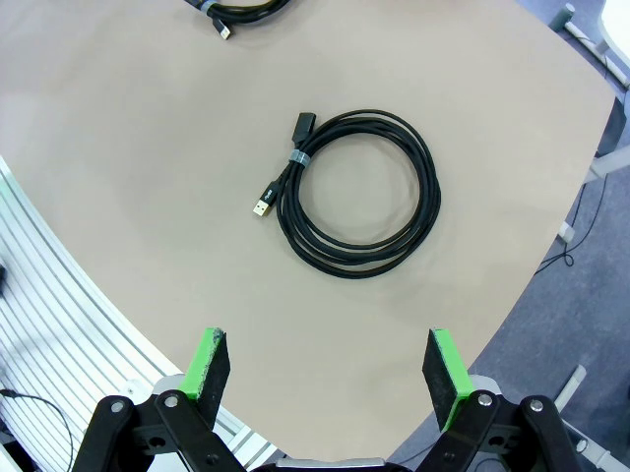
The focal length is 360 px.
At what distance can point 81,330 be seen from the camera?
0.499 metres

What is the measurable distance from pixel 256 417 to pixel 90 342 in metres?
0.359

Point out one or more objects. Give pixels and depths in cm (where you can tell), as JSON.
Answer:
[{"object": "small coil", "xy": [247, 11]}, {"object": "larger coil", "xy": [430, 197], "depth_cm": 31.6}]

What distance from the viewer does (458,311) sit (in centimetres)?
32.2

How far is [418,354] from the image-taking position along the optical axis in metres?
0.323

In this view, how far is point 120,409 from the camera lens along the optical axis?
8.2 cm

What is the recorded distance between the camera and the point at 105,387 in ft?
1.604

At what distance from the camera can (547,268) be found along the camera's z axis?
1128 mm

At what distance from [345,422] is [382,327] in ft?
0.341

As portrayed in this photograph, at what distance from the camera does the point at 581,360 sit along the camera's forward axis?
3.597ft

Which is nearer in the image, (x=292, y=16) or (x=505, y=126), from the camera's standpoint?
(x=505, y=126)

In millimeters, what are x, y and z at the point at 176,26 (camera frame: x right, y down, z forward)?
(-173, -273, 360)

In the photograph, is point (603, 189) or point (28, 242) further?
point (603, 189)

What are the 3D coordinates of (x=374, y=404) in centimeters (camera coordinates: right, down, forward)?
(5.8, 15.7, 32.3)

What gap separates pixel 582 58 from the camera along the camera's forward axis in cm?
32.3

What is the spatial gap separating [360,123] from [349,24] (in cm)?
13.2

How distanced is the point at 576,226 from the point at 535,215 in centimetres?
112.4

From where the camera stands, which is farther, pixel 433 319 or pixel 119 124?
pixel 119 124
